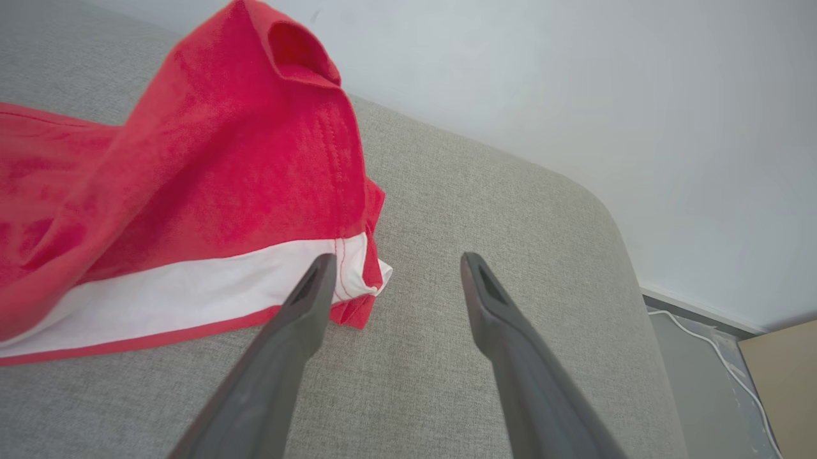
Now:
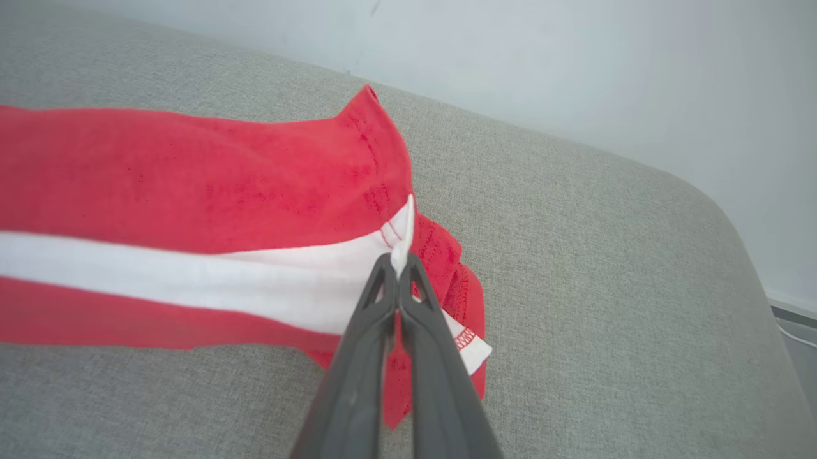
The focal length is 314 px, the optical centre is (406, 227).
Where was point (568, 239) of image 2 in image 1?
[459, 213]
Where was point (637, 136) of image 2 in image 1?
[543, 146]
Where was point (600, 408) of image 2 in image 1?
[469, 340]
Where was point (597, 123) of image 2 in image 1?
[510, 133]
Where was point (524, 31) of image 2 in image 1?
[444, 48]
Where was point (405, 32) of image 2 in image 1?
[342, 40]
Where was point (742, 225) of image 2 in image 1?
[636, 228]
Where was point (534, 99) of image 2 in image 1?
[456, 108]
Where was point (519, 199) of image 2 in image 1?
[421, 180]
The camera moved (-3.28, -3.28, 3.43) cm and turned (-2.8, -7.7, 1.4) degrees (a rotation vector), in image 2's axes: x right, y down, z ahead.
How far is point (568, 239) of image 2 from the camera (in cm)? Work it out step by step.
Match in image 1: (459, 213)
Lens distortion: small
Without the rotation = (459, 213) rotated by (2.8, 7.7, -1.4) degrees = (503, 195)
Shift in x = 503 − 568 = -65 px
Pixels from centre = 503 − 406 = 97 px
Depth = (focal length × move right − pixels from centre × move ahead) ÷ shift = (314 × (-3.28) − 97 × 3.43) ÷ (-65) = (-1029.92 − 332.71) ÷ (-65) = -1362.63 ÷ (-65) = 21.0 cm
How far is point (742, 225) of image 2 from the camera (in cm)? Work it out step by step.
Match in image 1: (636, 228)
Lens distortion: too large to triangulate
Depth ≈ 45.0 cm
